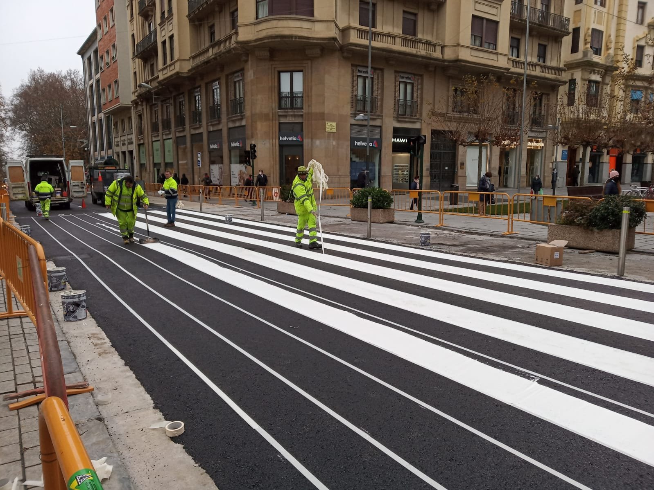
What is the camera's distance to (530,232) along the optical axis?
13.7 metres

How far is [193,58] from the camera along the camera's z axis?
35973mm

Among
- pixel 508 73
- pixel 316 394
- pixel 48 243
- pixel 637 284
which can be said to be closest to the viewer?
pixel 316 394

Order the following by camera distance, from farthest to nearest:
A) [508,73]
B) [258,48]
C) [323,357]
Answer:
[508,73], [258,48], [323,357]

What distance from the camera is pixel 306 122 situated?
95.2 ft

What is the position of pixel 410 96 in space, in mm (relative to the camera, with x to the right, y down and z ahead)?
(5741, -10150, 32216)

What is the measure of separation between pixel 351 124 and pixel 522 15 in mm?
18615

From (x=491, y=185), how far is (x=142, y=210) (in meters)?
16.5

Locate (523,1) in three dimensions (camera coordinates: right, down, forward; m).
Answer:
(15.61, -19.33, 37.34)

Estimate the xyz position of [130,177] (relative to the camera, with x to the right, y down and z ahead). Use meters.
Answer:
(-4.90, -1.69, 11.75)

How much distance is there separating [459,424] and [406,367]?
99 centimetres

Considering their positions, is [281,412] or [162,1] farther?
[162,1]

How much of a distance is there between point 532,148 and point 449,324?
3932 centimetres

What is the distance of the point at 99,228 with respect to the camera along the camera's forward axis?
15.6 m

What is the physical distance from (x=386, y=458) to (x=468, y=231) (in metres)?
11.9

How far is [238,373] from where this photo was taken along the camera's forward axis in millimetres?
4223

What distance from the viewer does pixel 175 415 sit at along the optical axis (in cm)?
351

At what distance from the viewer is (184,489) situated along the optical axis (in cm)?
271

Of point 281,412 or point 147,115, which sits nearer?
point 281,412

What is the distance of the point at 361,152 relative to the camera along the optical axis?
3075 centimetres

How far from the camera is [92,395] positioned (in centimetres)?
379

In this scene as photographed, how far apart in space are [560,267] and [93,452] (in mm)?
8381

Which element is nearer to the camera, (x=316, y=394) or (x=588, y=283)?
(x=316, y=394)
